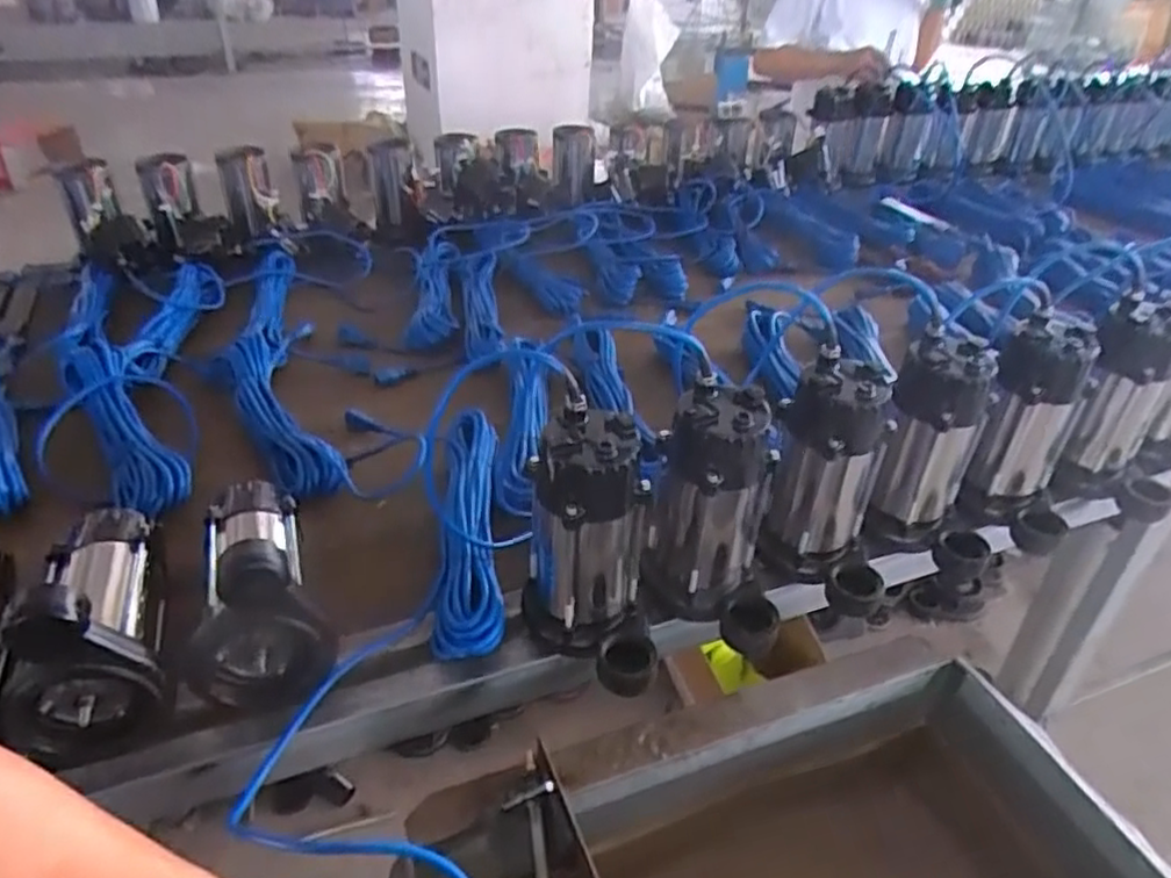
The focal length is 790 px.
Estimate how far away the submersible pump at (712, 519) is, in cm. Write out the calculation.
Edge pixels: (715, 377), (724, 640)
True span ≈ 25.2 cm
Apparent span = √((724 − 715)² + (640 − 377)²) = 263 px
Distance = focal length × true span / apparent span = 790 × 25.2 / 263 = 75.7 cm
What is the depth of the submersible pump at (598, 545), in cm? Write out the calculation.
Edge pixels: (596, 408), (607, 690)
True span ≈ 26.0 cm
Apparent span = √((607 − 596)² + (690 − 408)²) = 282 px
Distance = focal length × true span / apparent span = 790 × 26.0 / 282 = 72.8 cm
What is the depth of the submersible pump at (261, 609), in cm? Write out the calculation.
Edge pixels: (269, 482), (236, 710)
True span ≈ 21.8 cm
Apparent span = √((269 − 236)² + (710 − 482)²) = 230 px
Distance = focal length × true span / apparent span = 790 × 21.8 / 230 = 74.9 cm
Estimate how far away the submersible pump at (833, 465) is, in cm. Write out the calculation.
Edge pixels: (836, 347), (826, 605)
True span ≈ 26.2 cm
Apparent span = √((836 − 826)² + (605 − 347)²) = 258 px
Distance = focal length × true span / apparent span = 790 × 26.2 / 258 = 80.2 cm
